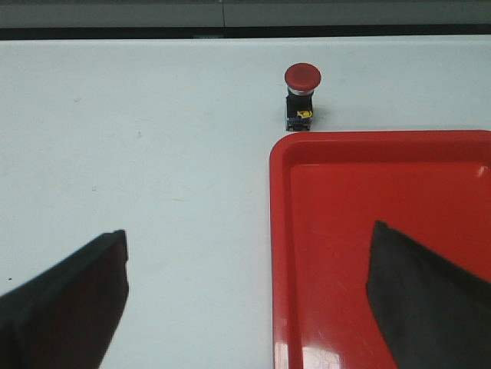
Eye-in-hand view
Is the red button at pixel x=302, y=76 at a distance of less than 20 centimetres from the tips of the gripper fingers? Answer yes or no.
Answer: no
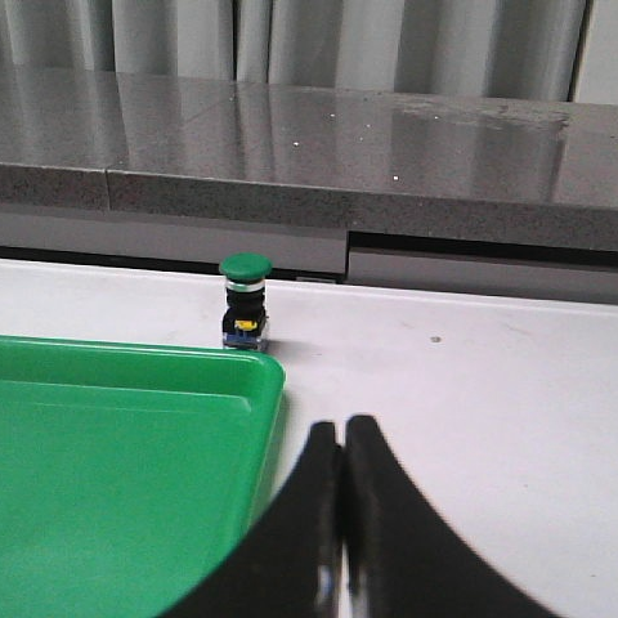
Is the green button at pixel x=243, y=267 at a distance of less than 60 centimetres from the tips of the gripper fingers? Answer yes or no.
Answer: yes
